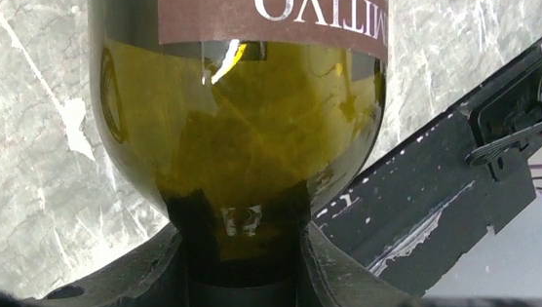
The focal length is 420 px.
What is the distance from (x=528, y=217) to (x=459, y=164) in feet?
0.367

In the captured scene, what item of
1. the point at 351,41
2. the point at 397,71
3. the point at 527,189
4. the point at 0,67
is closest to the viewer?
the point at 351,41

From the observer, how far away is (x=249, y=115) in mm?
81

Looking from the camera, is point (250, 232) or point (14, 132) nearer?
point (250, 232)

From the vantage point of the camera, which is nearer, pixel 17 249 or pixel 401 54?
pixel 17 249

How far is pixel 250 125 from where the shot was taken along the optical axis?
8.2 centimetres

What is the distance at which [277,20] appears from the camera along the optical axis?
0.077 metres

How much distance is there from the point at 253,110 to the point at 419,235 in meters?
0.288

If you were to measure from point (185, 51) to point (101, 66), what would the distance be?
0.024 m

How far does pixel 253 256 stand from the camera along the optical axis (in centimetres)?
10.1

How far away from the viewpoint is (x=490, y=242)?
373mm

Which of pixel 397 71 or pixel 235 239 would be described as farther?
pixel 397 71

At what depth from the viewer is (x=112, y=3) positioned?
0.084 meters

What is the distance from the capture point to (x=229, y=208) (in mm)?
93

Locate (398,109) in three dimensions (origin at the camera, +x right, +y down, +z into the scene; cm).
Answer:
(9.7, -3.3, 32.2)

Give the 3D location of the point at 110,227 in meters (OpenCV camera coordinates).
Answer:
(-0.089, 0.041, 0.231)

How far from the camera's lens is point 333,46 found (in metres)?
0.083

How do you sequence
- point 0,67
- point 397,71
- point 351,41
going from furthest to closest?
point 397,71, point 0,67, point 351,41

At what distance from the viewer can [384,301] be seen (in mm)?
70

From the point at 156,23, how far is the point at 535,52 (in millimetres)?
419

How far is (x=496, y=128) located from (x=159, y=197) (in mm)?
345

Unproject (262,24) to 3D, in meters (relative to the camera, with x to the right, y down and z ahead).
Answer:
(-0.001, -0.023, 0.076)

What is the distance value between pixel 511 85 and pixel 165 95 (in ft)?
1.220
